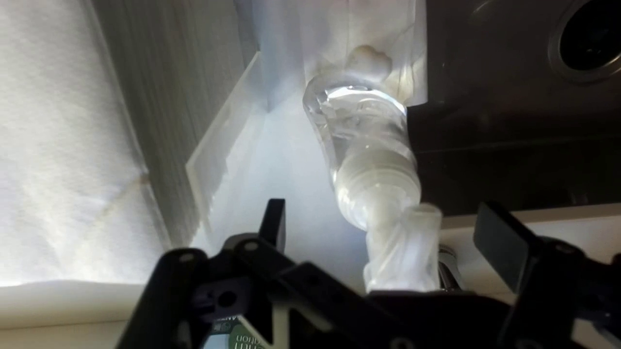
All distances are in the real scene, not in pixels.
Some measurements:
range pixel (269, 275) to pixel (511, 112): 0.476 meters
pixel (466, 175) depth from viewpoint: 0.452 meters
pixel (261, 79) depth value: 0.264 meters
pixel (465, 225) distance from lens: 0.355 meters
pixel (511, 112) vs pixel (269, 275) nearer camera: pixel (269, 275)
camera-to-pixel (18, 214) distance: 0.112 meters
pixel (251, 206) distance from viewpoint: 0.334 meters
